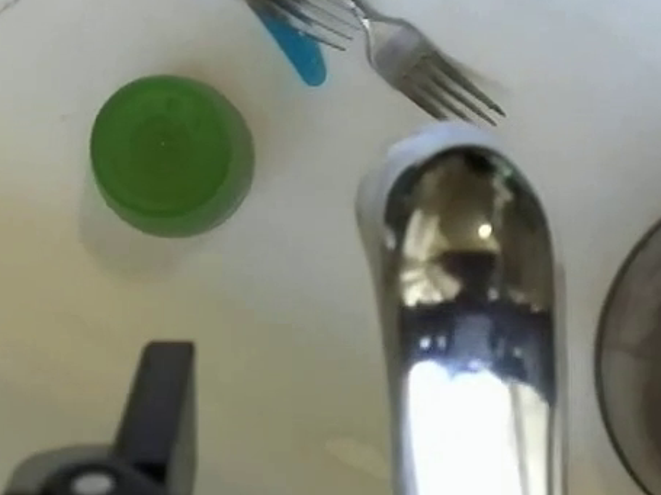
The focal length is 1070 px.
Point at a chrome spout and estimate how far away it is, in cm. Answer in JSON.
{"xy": [452, 219], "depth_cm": 16.2}
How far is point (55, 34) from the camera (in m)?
0.52
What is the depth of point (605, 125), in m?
0.53
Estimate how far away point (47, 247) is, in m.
0.53
